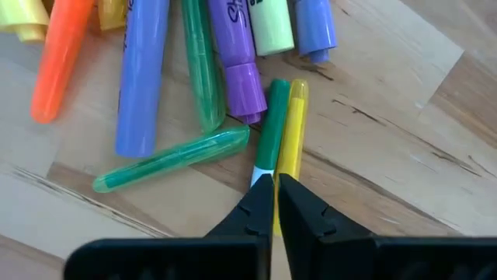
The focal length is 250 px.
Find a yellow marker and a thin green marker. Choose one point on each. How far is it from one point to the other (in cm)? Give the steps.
Yellow marker: at (292, 128), depth ~ 13.2 cm
Thin green marker: at (270, 124), depth ~ 13.0 cm
Offset across the image ~ 1.2 cm
Depth offset = 13.2 - 13.0 = 0.2 cm
Total distance = sqrt(offset across the image**2 + depth offset**2) = sqrt(1.2**2 + 0.2**2) = 1.2 cm
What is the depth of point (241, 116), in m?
0.13
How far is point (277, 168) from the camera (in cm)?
13.7
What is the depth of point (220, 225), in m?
0.06
